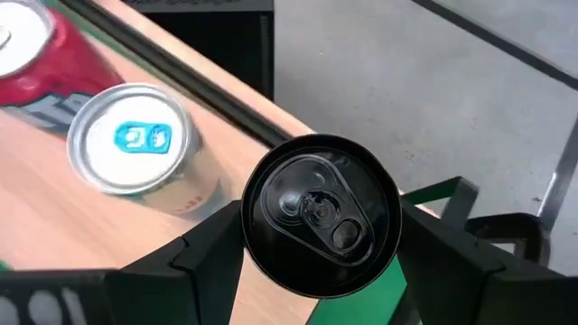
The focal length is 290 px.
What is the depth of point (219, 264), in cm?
7.6
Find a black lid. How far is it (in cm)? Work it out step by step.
Location: (321, 210)
Edges: (321, 134), (321, 296)
Apparent span = 296 - 134 = 162 px
Physical span ~ 5.2 cm
Distance = focal length * physical span / apparent span = 290 * 5.2 / 162 = 9.3 cm
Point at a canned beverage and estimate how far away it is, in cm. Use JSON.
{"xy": [55, 71], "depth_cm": 15.8}
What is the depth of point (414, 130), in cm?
128.3
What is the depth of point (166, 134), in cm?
13.0
